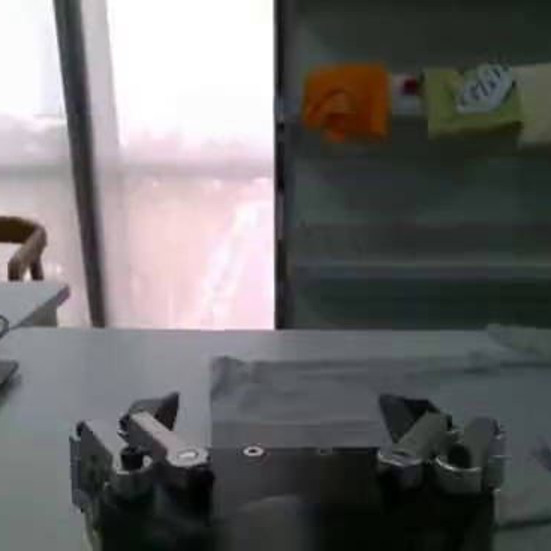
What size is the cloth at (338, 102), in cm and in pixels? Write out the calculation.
Physical size ~ 17.8 cm
Edges: (303, 102), (388, 102)
Apparent size = 388 - 303 = 85 px
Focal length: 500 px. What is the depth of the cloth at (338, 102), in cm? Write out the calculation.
Depth = focal length * physical size / apparent size = 500 * 17.8 / 85 = 104.7 cm
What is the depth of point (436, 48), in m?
1.36
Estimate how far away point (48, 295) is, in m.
0.77
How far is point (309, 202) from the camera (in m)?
1.47
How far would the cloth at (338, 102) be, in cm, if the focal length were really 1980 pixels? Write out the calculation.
Depth = focal length * physical size / apparent size = 1980 * 17.8 / 85 = 414.6 cm
